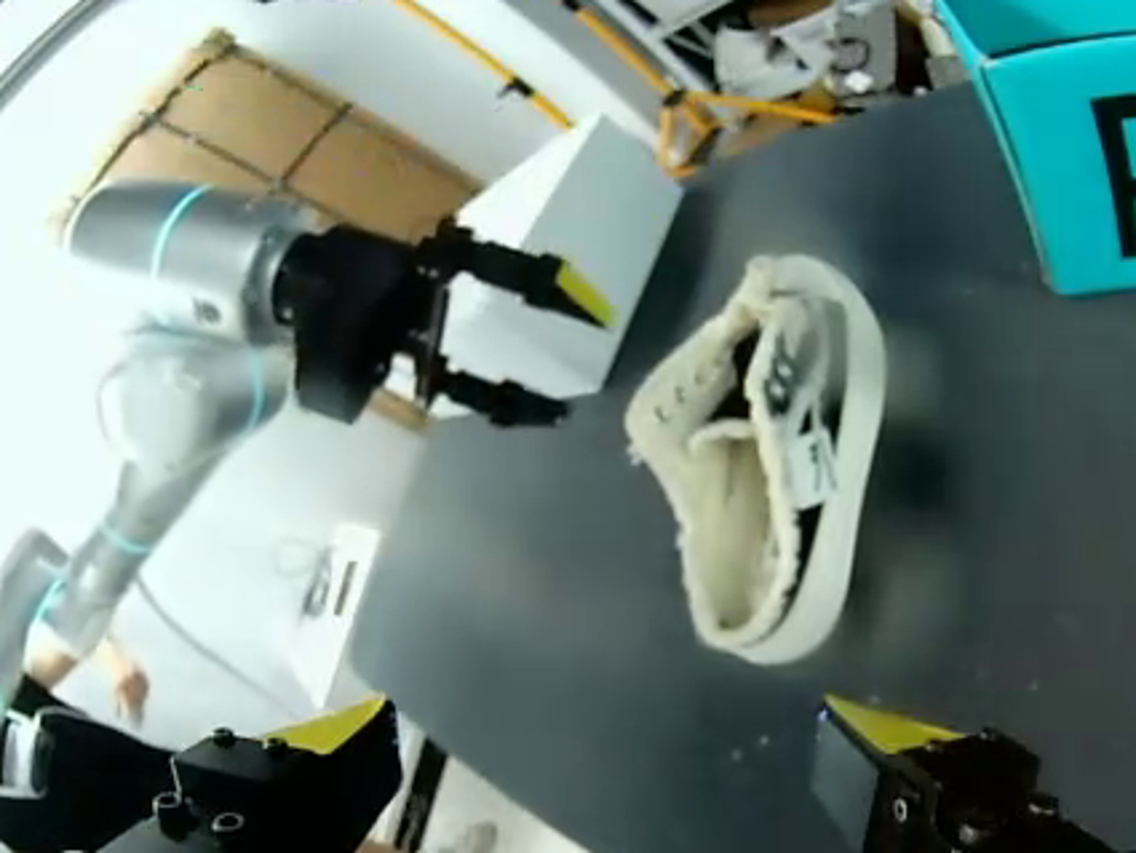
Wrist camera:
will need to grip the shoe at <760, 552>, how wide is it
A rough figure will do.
around 135 mm
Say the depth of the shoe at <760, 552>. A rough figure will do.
around 304 mm
